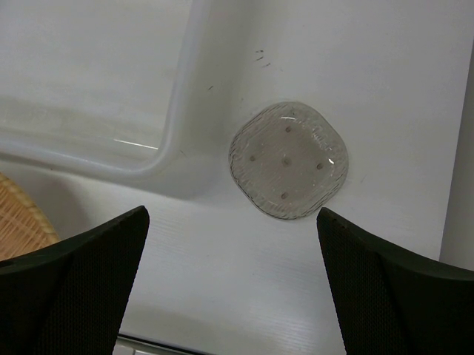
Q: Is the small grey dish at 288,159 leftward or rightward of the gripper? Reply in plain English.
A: From the hand's current position, the small grey dish at 288,159 is to the right.
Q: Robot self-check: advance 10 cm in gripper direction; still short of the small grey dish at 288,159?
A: Yes.
